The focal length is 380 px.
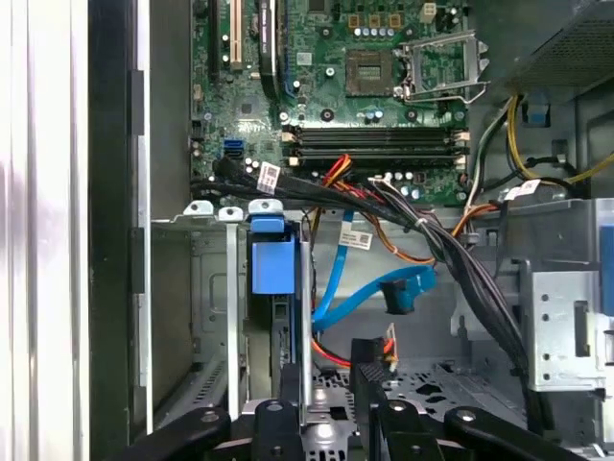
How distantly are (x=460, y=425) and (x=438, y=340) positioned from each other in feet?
0.861

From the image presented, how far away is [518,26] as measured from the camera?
0.887 ft

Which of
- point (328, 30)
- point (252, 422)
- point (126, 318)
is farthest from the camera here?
point (328, 30)

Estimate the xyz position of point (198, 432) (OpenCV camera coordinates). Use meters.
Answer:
(-0.028, 0.051, 0.098)

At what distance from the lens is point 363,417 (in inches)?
4.98

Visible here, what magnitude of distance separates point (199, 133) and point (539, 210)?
0.265 meters

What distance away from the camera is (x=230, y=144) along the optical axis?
328 millimetres

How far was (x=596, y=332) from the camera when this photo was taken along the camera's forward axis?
7.54 inches

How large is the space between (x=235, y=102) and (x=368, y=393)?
282 mm

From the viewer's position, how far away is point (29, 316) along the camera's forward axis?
348 mm

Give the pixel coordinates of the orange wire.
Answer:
(332, 358)

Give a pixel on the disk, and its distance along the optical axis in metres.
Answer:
(273, 268), 0.194 metres

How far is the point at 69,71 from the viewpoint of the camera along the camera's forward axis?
13.83 inches

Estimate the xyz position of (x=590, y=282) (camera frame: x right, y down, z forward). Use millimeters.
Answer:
(145, 24, 191)

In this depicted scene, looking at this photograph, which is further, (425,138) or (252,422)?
(425,138)

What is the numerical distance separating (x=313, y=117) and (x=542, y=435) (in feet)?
0.910

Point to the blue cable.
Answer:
[331,286]

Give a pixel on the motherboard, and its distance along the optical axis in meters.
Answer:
(374, 78), 0.337 meters

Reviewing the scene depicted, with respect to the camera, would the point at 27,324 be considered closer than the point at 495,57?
No

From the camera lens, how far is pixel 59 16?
352 millimetres

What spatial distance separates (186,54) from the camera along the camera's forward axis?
1.066 feet
